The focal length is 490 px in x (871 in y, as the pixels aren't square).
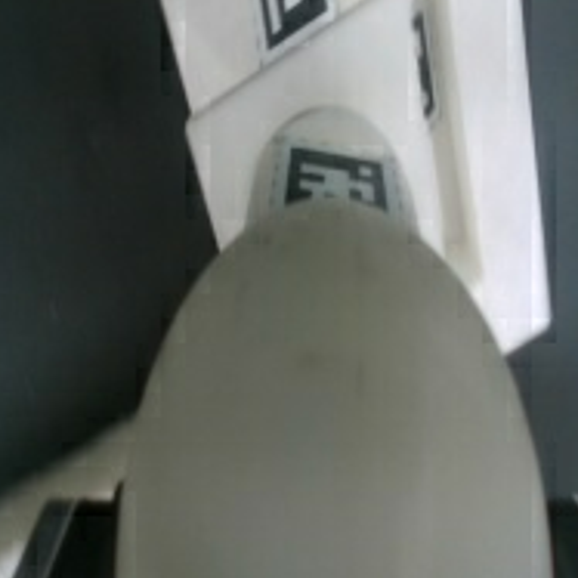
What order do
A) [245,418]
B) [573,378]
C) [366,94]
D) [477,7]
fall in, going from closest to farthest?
[245,418], [366,94], [477,7], [573,378]

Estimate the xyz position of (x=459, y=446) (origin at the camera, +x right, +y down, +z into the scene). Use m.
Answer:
(0.024, 0.013, 0.070)

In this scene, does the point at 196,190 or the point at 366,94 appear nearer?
the point at 366,94

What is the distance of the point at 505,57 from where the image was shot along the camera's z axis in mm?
161

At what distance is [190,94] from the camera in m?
0.186

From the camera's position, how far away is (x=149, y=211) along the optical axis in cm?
20.1

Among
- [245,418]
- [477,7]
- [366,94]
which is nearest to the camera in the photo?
[245,418]

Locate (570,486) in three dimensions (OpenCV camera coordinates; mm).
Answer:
(132, 52, 229)

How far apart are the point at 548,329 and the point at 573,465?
0.045m

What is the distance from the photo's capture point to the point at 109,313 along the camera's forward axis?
212 mm

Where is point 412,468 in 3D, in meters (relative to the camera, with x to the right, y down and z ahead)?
(0.017, 0.014, 0.067)

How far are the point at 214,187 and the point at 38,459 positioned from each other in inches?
5.83

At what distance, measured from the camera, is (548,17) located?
0.180 m

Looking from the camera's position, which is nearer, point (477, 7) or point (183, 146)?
point (477, 7)

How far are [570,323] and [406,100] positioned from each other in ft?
0.407

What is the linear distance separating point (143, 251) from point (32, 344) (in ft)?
0.190

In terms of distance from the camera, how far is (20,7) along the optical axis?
7.16 inches

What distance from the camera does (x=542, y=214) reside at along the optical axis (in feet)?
0.647

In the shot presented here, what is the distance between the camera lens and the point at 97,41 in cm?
18.4

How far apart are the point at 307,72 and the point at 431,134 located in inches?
2.97

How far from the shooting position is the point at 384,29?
12.6cm

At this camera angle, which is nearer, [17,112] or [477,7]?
[477,7]

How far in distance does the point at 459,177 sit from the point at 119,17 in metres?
0.131
